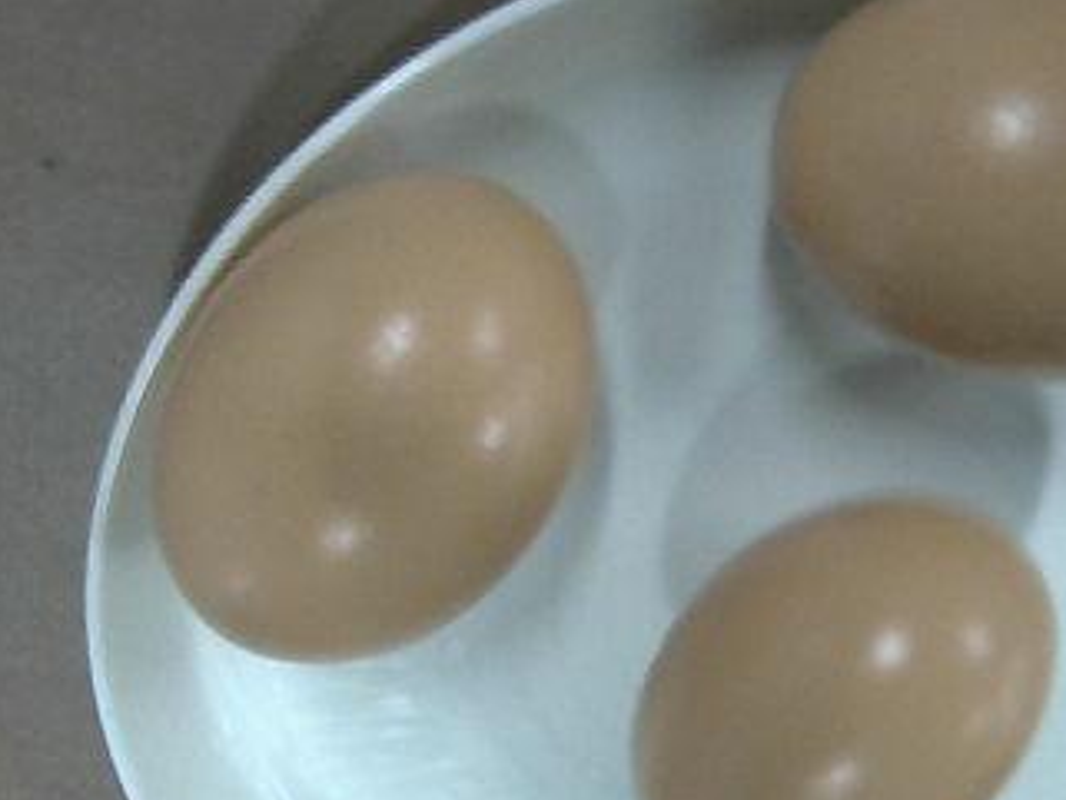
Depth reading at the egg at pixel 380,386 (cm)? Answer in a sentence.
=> Measured from the camera, the egg at pixel 380,386 is 15.3 cm away.
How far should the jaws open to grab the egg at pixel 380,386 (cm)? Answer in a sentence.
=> The egg at pixel 380,386 measures 5.6 cm across.
